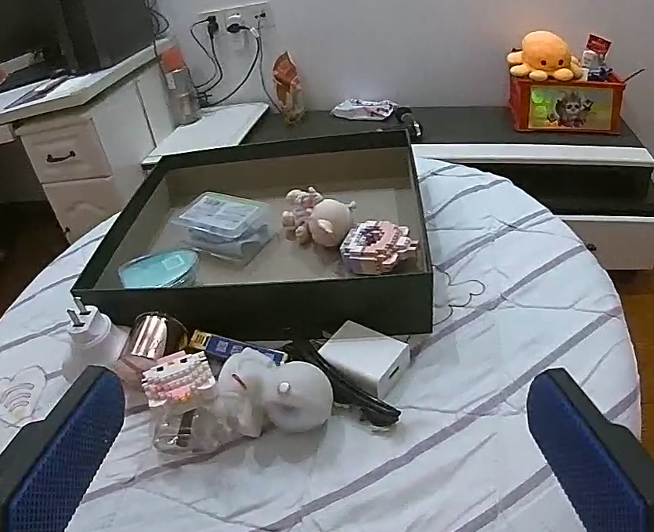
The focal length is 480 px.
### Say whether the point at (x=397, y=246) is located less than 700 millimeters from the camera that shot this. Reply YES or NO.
YES

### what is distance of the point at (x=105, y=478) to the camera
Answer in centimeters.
about 27.1 centimeters

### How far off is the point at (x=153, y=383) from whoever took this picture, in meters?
about 0.268 meters

